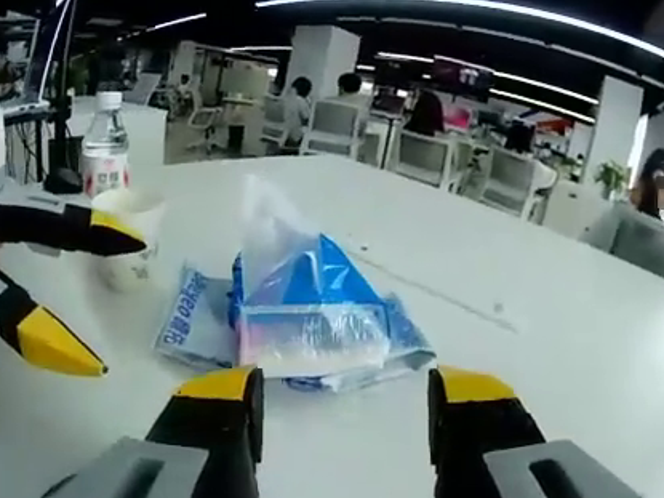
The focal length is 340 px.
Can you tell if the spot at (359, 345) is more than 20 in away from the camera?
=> no
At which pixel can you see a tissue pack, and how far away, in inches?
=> (306, 308), 8.4 in
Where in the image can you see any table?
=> (567, 341)
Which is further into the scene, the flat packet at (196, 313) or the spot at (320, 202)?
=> the spot at (320, 202)
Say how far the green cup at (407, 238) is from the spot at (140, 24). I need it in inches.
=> I'd need a view that shows the green cup, and this one doesn't.
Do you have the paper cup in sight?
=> yes
